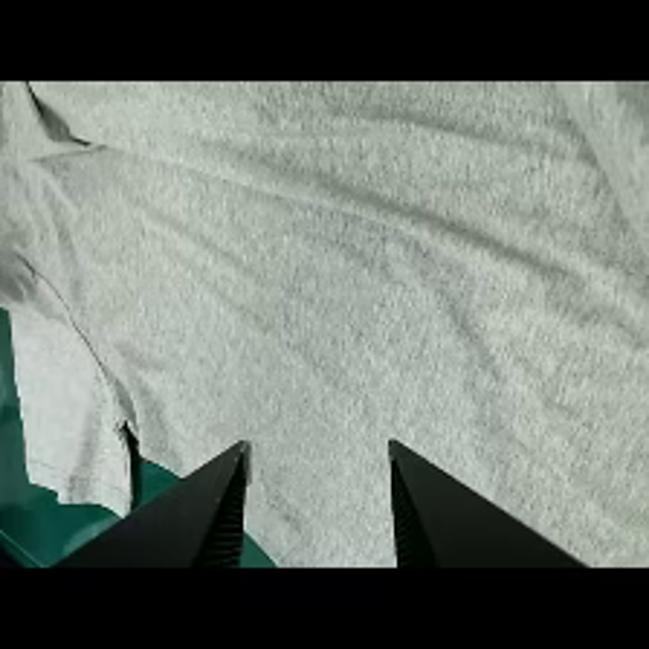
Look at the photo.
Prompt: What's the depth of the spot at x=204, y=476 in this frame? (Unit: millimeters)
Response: 143 millimeters.

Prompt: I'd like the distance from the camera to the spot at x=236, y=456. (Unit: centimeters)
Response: 15.6 centimeters.

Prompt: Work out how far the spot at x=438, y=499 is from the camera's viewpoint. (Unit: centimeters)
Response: 12.7 centimeters.

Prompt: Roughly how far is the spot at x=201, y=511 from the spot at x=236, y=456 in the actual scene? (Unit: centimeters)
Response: 3.1 centimeters.

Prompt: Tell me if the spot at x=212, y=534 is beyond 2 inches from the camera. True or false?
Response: True.

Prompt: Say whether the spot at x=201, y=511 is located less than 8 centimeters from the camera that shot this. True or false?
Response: False.

